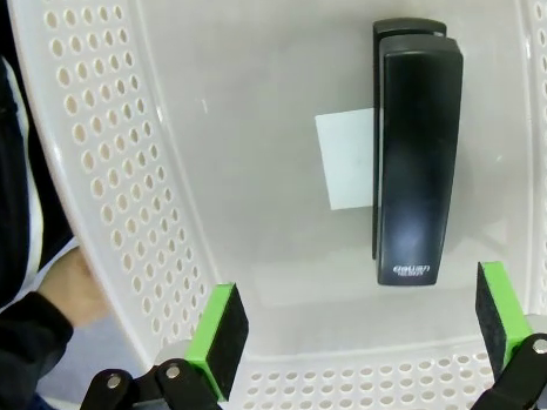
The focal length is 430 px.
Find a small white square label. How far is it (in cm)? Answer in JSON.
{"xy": [345, 133], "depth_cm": 20.4}
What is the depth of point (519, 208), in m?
0.21
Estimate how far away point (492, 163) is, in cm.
20.2
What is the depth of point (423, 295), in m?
0.23
